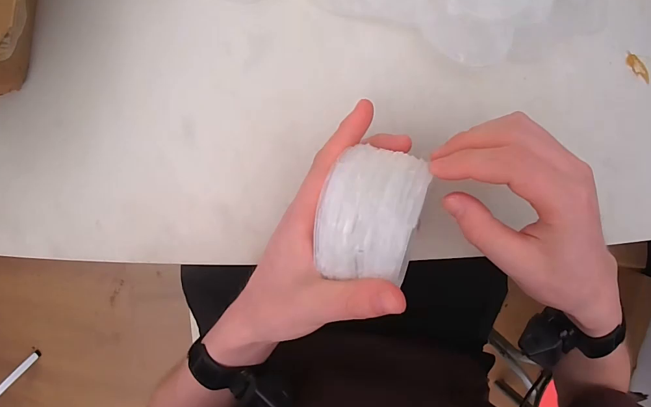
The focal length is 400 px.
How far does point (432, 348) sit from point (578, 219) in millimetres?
313

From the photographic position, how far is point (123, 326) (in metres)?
1.072

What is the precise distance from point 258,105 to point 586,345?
1.103ft

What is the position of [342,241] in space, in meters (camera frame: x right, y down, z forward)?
(0.009, 0.021, 0.217)

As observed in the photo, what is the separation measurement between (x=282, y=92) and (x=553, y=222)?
8.74 inches

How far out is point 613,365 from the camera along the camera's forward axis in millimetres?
295

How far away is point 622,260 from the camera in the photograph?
0.950 metres

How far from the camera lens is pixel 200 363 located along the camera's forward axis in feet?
0.986

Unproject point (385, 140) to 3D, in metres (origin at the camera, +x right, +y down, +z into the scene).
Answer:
(0.040, -0.043, 0.264)

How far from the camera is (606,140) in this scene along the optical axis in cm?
34.4

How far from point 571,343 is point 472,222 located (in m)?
0.166

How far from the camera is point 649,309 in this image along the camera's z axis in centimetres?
97.9

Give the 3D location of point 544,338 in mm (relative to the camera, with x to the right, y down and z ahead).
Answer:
(170, 107, 265)

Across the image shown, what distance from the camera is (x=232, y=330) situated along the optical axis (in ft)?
0.921

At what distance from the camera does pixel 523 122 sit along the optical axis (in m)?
0.221

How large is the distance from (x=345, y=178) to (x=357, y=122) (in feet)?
0.148

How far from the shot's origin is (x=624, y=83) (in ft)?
1.106
